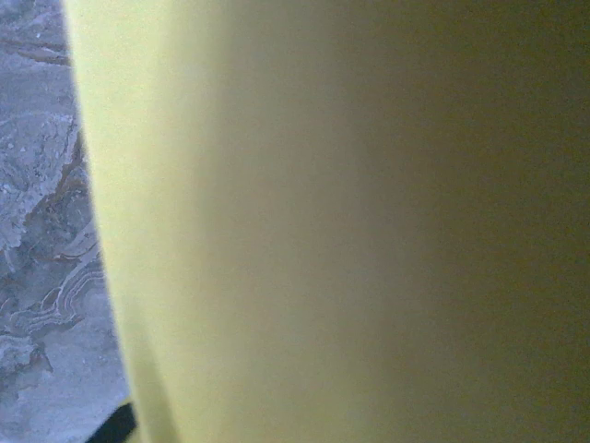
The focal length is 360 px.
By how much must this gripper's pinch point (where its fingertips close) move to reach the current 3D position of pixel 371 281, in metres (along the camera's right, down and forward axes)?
(0.029, -0.010, 0.060)

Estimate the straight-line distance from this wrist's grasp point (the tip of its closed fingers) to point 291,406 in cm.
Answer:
7.9

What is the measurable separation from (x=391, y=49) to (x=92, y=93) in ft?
0.450

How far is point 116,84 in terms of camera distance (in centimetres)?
16.7

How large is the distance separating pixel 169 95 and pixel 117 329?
0.120 meters

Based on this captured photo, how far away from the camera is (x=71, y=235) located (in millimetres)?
180

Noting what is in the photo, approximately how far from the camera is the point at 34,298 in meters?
0.191

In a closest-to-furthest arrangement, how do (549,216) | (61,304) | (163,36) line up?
(549,216) < (163,36) < (61,304)

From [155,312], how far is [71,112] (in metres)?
0.103

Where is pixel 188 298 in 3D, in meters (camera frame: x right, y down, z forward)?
(-0.052, 0.036, 0.170)

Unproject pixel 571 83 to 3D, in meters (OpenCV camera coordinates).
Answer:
(0.098, -0.050, 0.130)

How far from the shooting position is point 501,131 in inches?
5.33

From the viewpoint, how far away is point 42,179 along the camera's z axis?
6.99 inches

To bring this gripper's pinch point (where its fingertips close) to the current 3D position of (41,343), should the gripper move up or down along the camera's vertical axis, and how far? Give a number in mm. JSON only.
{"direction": "down", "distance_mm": 31}

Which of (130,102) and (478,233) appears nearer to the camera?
(478,233)

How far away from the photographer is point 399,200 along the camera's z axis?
0.148 meters

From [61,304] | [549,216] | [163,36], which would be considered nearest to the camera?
[549,216]

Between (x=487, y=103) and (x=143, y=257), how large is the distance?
0.533 ft

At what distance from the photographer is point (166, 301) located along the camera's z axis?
0.172 m

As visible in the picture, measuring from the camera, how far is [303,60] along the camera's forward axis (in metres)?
0.145

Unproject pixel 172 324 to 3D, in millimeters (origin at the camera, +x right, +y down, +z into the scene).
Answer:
(-61, 49, 172)

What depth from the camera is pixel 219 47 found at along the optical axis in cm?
15.4

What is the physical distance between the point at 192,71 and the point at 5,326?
173 millimetres

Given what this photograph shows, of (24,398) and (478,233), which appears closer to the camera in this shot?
(478,233)

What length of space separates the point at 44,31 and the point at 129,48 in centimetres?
4.0

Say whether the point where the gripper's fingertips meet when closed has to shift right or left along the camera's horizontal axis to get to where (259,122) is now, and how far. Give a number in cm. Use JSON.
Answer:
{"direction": "left", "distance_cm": 1.8}
